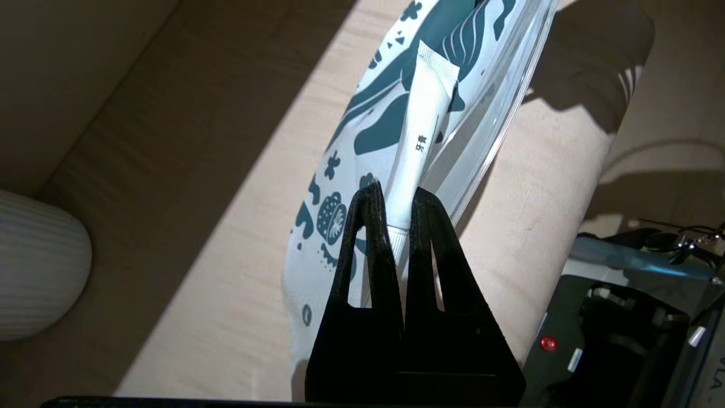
distance camera the white ribbed vase @ [33, 266]

The white ribbed vase @ [33, 266] sits about 215 mm away.

dist the white ribbed vase @ [33, 266] to the small white tube @ [421, 141]?

They're about 240 mm apart.

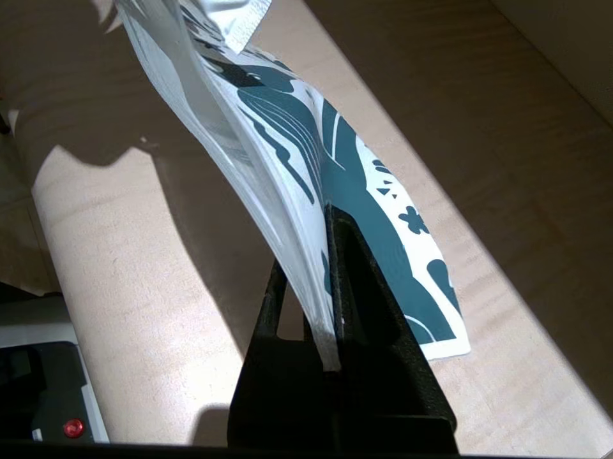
distance camera the red light @ [74, 428]

The red light @ [74, 428] sits about 580 mm away.

dist pixel [527, 348] to the red light @ [74, 428]?

They're about 628 mm apart.

